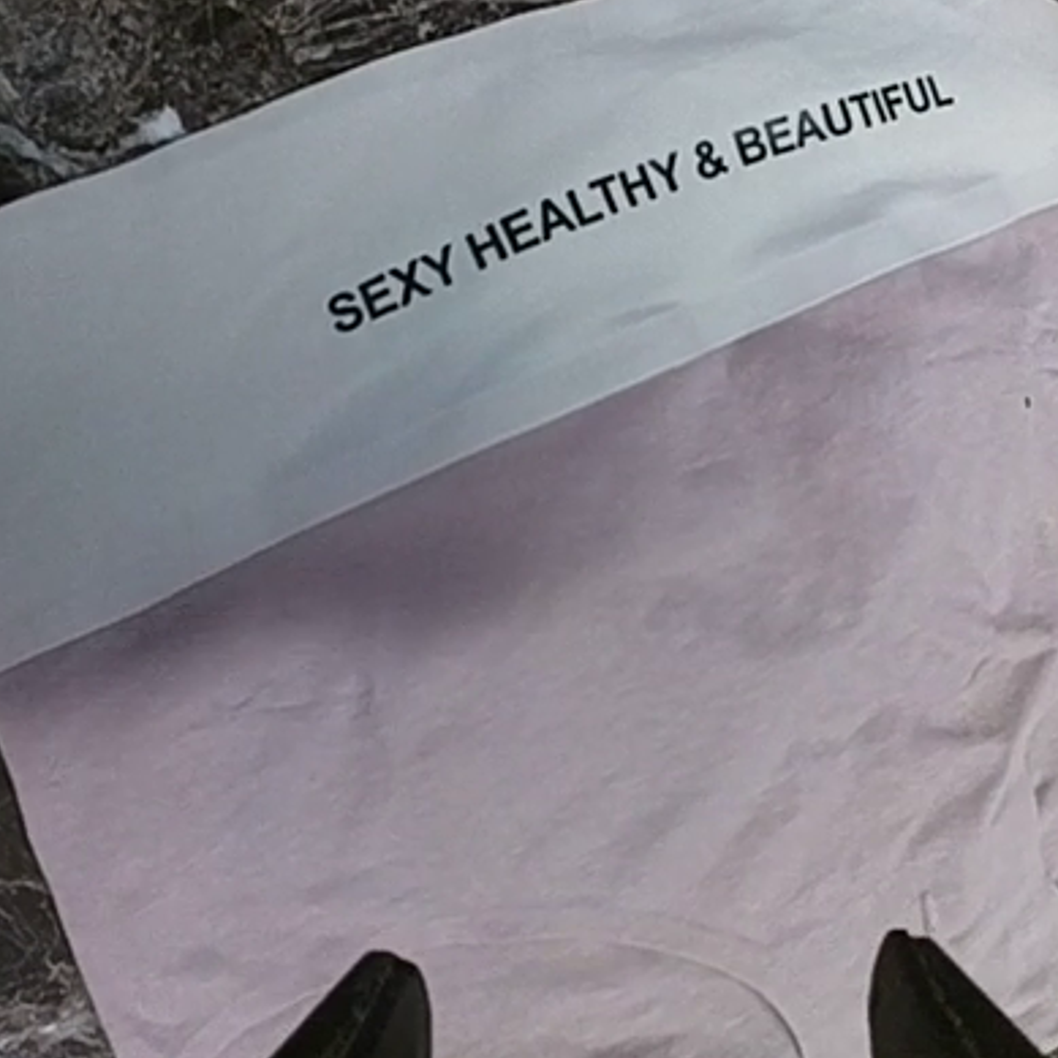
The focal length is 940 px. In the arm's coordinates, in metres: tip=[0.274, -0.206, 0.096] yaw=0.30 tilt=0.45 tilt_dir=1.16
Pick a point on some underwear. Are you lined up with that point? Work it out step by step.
Underwear: pixel (656, 496)
Spot straight below the gripper: (515, 751)
Offset right in the image ≈ 0.027 m
Offset up in the image ≈ 0.047 m
Image right, in the arm's axes = (cos(yaw), sin(yaw)) = (cos(0.30), sin(0.30)) = (0.955, 0.296)
Image up, in the arm's axes = (-sin(yaw), cos(yaw)) = (-0.296, 0.955)
Move = offset right * image right + offset up * image up = 0.027 * (0.955, 0.296) + 0.047 * (-0.296, 0.955) = (0.012, 0.053) m
Target = tip + move = (0.274, -0.206) + (0.012, 0.053) = (0.286, -0.153) m
Length of the move = sqrt(0.012^2 + 0.053^2) = 0.054 m
Lined up (within 0.02 m)? 0.054 >= 0.02, so no
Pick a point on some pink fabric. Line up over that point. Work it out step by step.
Pink fabric: pixel (890, 618)
Spot straight below the gripper: (515, 751)
Offset right in the image ≈ 0.079 m
Offset up in the image ≈ 0.019 m
Image right, in the arm's axes = (cos(yaw), sin(yaw)) = (cos(0.30), sin(0.30)) = (0.955, 0.296)
Image up, in the arm's axes = (-sin(yaw), cos(yaw)) = (-0.296, 0.955)
Move = offset right * image right + offset up * image up = 0.079 * (0.955, 0.296) + 0.019 * (-0.296, 0.955) = (0.070, 0.042) m
Target = tip + move = (0.274, -0.206) + (0.070, 0.042) = (0.344, -0.164) m
Length of the move = sqrt(0.070^2 + 0.042^2) = 0.082 m
Lined up before the move (within 0.02 m)? 0.082 >= 0.02, so no
